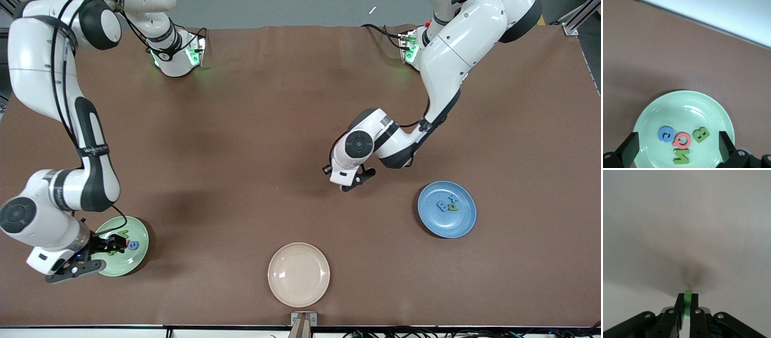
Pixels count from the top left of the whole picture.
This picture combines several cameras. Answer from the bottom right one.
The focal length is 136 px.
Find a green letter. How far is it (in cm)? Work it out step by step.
Location: (687, 303)
Edge pixels: (686, 317), (688, 290)
Apparent size = √((688 − 686)² + (317 − 290)²) = 27 px
True size ≈ 2.9 cm
Depth = focal length × true size / apparent size = 136 × 2.9 / 27 = 14.6 cm
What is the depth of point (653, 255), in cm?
15.8
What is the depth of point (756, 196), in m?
0.130
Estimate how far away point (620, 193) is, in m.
0.136
